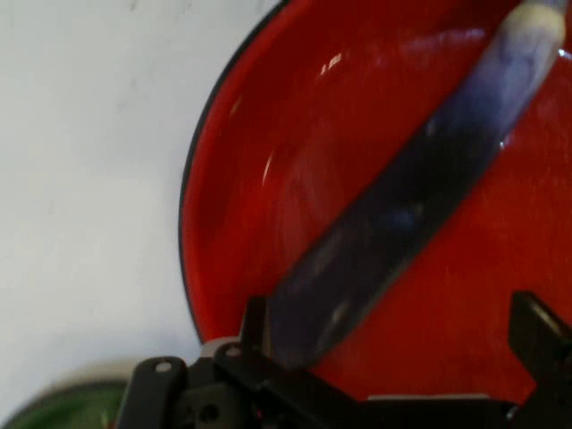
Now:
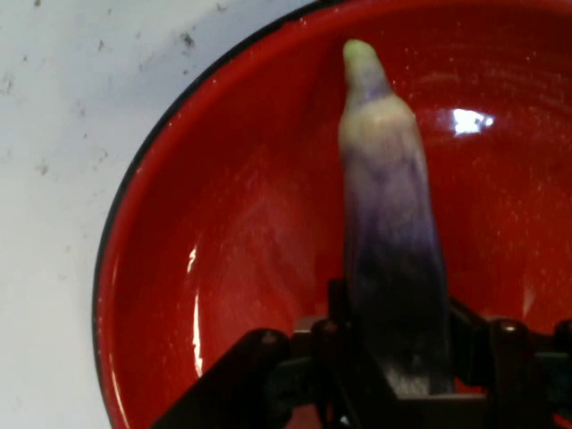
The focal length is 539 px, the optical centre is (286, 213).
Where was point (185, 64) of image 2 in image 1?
out of view
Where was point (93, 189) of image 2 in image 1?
[168, 34]
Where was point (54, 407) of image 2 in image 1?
[83, 213]
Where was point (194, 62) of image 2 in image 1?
out of view
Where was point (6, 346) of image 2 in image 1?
[57, 151]
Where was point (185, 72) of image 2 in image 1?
out of view
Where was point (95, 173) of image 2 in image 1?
[174, 20]
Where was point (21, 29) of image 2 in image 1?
out of view
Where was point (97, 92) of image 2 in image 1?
out of view
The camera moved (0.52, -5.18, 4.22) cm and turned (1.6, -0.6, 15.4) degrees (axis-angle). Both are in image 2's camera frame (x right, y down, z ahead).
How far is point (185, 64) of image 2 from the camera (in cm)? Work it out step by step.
In image 1: out of view, so can't triangulate
Estimated depth ≈ 20.6 cm
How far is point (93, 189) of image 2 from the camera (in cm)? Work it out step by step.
In image 1: (168, 34)
Lens distortion: small
Corrected for the turn = (168, 34) rotated by (-1.6, 0.6, -15.4) degrees = (134, 87)
Parallax in y = 87 − 189 = -102 px
Pixels from centre = 87 − 213 = -126 px
Depth = (focal length × move down − pixels from centre × move ahead) / parallax = (539 × (-5.18) − (-126) × 4.22) / (-102) = (-2792.02 − (-531.72)) / (-102) = -2260.3 / (-102) = 22.2 cm
